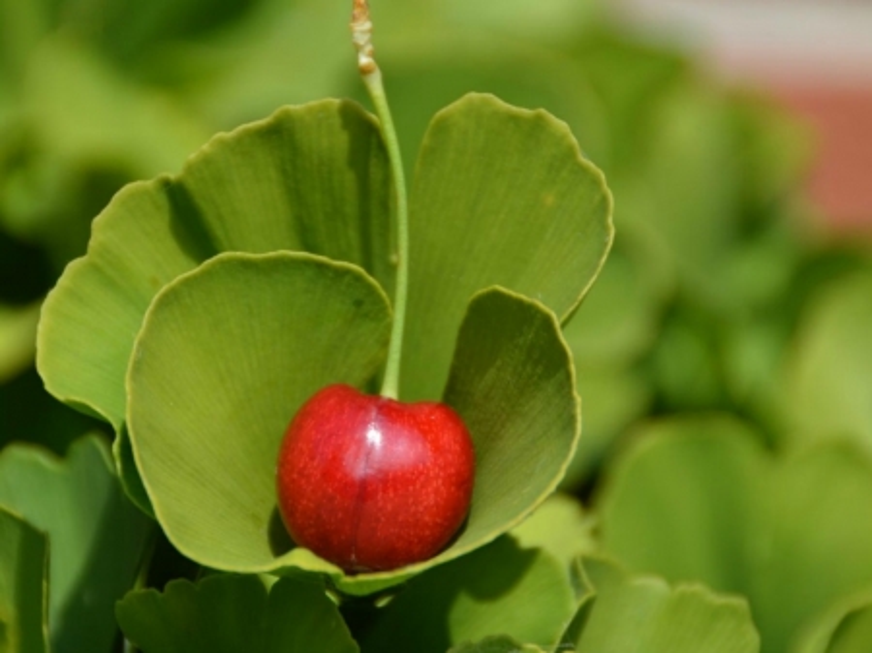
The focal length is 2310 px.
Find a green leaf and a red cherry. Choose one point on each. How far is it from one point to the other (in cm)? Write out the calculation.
Green leaf: at (268, 386), depth ≈ 28.1 cm
Red cherry: at (374, 479), depth ≈ 27.3 cm
Offset in the image plane ≈ 1.7 cm
Depth offset = 28.1 − 27.3 = 0.8 cm
Total distance = √(offset in the image plane² + depth offset²) = √(1.7² + 0.8²) = 1.9 cm
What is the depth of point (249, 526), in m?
0.278
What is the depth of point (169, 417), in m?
0.268
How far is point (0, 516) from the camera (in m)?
0.283
